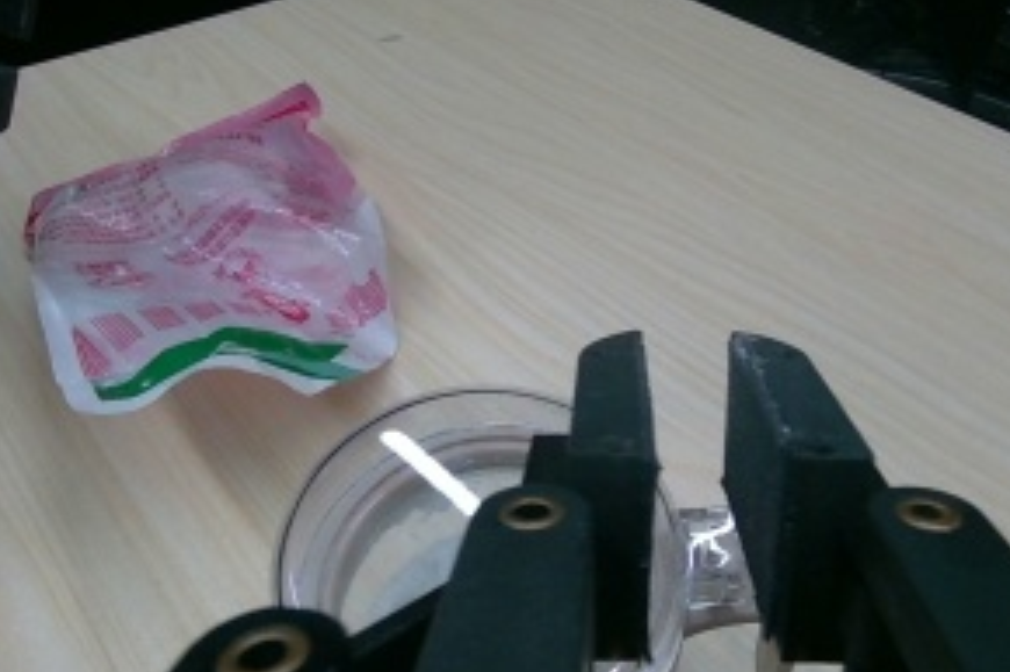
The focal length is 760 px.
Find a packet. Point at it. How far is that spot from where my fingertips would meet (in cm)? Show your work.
Where the fingertips would meet: pixel (682, 391), depth ≈ 11.2 cm
Packet: pixel (207, 252), depth ≈ 29.9 cm
Forward = object depth - fingertip depth = 29.9 - 11.2 = 18.7 cm
Right of the fingertips ≈ -17.3 cm
Down from the fingertips ≈ -4.4 cm
Total distance = √(forward² + right² + down²) = √(18.7² + (-17.3)² + (-4.4)²) = 25.9 cm
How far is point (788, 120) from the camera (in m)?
0.47
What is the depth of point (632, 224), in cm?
38.8
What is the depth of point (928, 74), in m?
1.75
